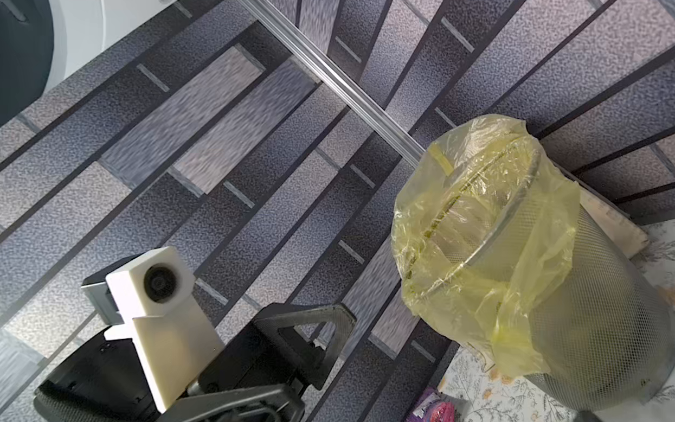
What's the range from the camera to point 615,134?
50.2 cm
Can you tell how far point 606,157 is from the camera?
53.9 cm
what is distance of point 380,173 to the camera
88.2 cm
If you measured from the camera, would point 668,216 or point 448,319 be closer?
point 448,319
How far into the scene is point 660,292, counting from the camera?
41.5 cm
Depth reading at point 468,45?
59.0 cm
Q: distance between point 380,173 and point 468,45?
35.8 cm
